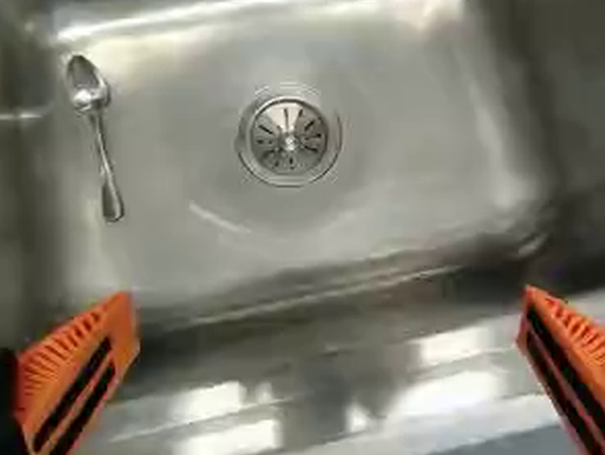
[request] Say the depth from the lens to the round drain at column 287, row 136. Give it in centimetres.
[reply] Approximately 53 centimetres.
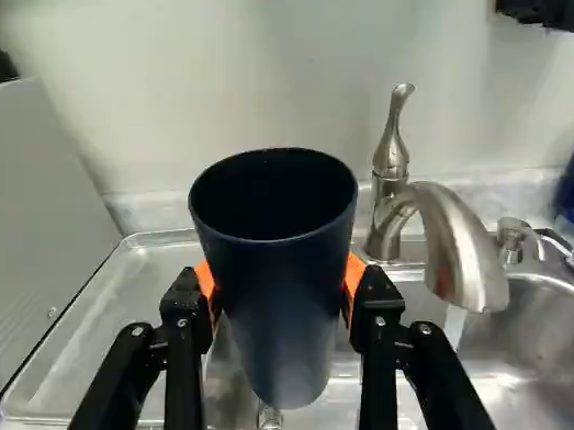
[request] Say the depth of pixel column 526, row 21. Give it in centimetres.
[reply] Approximately 34 centimetres.
